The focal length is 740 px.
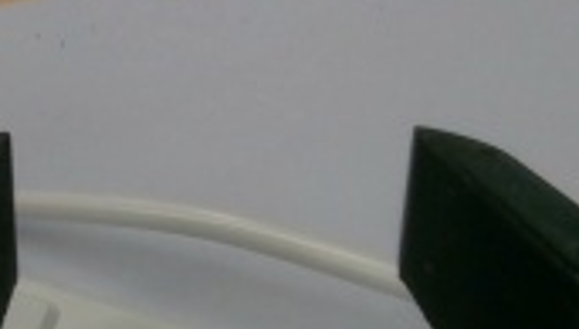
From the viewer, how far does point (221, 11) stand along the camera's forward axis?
0.862 feet

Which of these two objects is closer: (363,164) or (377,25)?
(363,164)

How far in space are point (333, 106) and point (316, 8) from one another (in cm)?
5.4

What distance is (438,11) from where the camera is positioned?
301 mm

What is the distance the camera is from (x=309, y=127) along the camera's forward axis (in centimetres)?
23.3

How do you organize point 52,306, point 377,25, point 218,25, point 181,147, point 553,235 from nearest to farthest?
point 553,235 < point 52,306 < point 181,147 < point 218,25 < point 377,25

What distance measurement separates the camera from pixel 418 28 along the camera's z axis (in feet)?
0.94

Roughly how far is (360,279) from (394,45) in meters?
0.13

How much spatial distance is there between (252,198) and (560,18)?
0.18 metres

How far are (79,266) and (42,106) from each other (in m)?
0.06

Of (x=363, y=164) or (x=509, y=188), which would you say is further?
(x=363, y=164)

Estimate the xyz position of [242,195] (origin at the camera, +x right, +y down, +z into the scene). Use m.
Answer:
(-0.014, 0.008, 0.205)

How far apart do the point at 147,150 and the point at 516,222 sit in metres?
0.14

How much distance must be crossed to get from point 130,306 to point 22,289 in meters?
0.04

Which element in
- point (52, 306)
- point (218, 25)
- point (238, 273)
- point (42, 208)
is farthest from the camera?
point (218, 25)

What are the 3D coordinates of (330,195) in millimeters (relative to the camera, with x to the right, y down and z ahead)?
(10, 8, 215)

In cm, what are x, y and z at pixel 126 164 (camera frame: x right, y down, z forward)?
(-4.5, 0.0, 20.0)

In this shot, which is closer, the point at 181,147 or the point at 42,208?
the point at 42,208

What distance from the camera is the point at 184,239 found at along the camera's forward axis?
0.19 m

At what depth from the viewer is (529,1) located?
1.065ft

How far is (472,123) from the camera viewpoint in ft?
0.84

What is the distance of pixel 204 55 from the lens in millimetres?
243

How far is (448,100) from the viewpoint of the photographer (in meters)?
0.26
